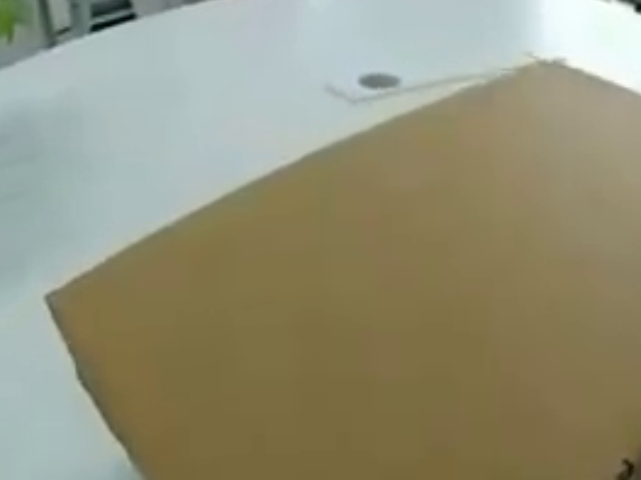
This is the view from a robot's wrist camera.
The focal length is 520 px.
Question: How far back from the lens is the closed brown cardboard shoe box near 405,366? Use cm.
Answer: 11.4

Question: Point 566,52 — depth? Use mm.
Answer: 564

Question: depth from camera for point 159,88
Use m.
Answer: 0.534

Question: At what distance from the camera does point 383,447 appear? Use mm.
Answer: 99

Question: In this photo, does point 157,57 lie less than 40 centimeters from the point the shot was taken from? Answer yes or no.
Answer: no

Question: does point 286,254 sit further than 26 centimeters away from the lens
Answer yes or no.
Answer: no

